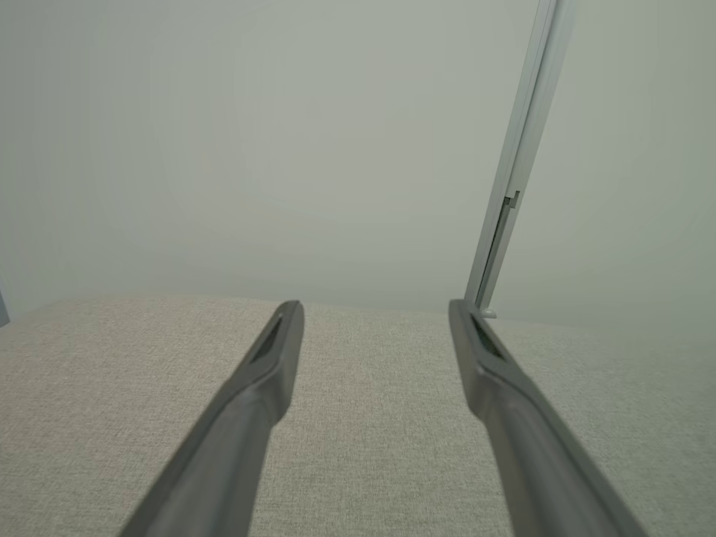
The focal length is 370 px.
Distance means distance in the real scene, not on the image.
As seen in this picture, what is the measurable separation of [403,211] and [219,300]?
0.36 meters

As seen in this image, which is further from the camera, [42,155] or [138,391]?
[42,155]

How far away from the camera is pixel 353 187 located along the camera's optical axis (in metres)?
0.66

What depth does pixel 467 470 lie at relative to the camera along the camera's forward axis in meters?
0.25

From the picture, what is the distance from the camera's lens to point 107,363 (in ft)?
1.07

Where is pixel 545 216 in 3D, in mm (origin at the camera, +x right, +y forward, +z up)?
(373, 706, 102)

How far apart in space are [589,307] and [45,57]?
1.09 meters

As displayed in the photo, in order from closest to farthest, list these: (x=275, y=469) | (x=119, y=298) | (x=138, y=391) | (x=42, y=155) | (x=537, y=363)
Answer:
1. (x=275, y=469)
2. (x=138, y=391)
3. (x=537, y=363)
4. (x=119, y=298)
5. (x=42, y=155)

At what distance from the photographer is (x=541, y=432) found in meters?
0.06

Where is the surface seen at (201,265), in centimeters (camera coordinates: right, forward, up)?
(-29.0, 70.4, 0.6)

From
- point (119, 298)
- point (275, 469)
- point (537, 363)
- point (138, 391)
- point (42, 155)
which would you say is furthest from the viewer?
point (42, 155)

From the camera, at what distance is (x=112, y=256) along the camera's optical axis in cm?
68.9

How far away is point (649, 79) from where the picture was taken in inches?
23.13

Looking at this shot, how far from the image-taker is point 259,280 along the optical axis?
722 millimetres

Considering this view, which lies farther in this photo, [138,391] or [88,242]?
[88,242]

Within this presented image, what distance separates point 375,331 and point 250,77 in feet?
1.46

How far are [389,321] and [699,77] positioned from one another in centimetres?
70.8

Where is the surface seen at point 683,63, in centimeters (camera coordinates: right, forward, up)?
(56.5, 57.3, 35.8)

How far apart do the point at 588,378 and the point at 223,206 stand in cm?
60.1

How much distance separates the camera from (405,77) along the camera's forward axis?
58.7 cm

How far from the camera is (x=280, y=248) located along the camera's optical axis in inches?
27.49

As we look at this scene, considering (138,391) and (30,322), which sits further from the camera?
(30,322)

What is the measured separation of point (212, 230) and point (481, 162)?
0.50 meters
